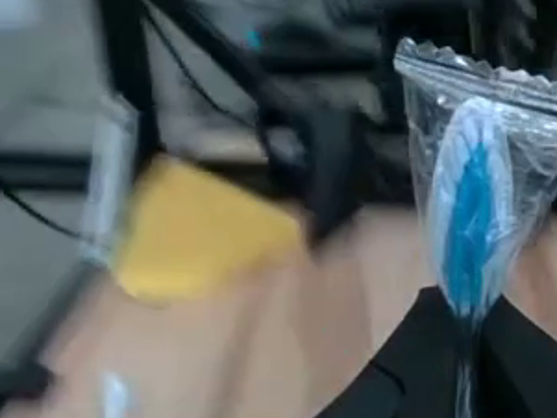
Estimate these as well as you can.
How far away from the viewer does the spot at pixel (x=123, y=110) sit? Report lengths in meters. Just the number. 0.611
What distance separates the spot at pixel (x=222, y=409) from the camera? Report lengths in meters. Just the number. 0.409
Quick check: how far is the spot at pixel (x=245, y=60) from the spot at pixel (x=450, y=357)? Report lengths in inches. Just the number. 20.7
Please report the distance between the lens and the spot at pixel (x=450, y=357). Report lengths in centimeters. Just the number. 7.4
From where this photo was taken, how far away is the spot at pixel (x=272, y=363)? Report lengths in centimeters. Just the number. 44.1
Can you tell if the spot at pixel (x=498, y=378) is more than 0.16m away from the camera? No
